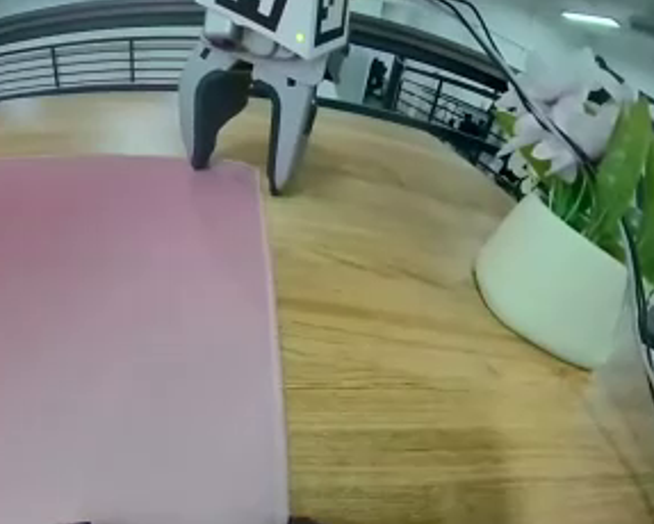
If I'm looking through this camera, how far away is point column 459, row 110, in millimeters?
5926 millimeters.
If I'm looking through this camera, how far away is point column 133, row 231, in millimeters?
164 millimeters.
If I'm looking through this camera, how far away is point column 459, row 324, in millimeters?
244 millimeters.
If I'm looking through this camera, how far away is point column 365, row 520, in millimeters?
119 millimeters.
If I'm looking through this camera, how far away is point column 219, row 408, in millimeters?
107 millimeters.
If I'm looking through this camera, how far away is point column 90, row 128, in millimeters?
436 millimeters.
